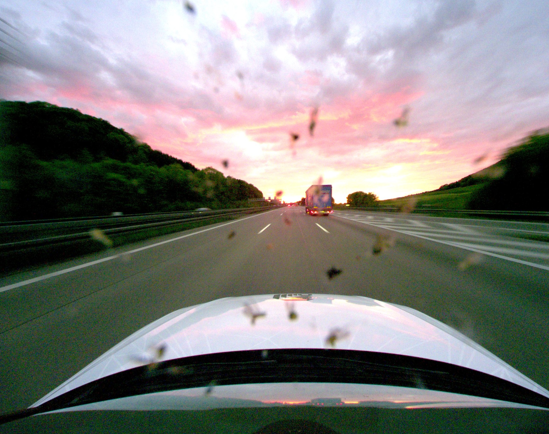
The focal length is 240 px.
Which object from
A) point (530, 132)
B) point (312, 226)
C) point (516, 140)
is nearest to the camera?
point (312, 226)

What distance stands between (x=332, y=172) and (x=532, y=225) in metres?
18.8

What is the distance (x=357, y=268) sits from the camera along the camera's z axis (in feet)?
18.1

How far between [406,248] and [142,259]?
324 inches

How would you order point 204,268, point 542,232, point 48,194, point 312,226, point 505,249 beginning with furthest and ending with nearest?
point 48,194 > point 312,226 > point 542,232 > point 505,249 > point 204,268

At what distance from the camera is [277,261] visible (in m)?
6.42

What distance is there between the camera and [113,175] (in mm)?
55454

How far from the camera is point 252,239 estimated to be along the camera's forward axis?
10.9 m

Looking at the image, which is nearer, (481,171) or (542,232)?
(542,232)

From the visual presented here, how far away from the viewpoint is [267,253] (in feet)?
24.8

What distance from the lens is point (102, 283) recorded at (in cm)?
511

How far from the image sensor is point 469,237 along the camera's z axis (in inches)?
378

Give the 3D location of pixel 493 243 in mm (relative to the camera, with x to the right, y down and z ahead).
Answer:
(7667, 932, 7960)

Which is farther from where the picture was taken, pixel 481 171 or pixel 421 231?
pixel 481 171

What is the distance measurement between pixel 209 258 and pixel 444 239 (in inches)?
350

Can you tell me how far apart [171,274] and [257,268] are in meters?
1.94

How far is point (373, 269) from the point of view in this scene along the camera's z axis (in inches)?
216

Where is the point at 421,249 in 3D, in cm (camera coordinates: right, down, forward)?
(478, 101, 751)

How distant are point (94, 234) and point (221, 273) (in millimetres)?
6049

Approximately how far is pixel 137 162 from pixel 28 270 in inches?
3441

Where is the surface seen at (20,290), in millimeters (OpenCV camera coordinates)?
(-4780, 1357, 4942)

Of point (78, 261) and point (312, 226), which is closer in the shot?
point (78, 261)

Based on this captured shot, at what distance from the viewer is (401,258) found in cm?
625
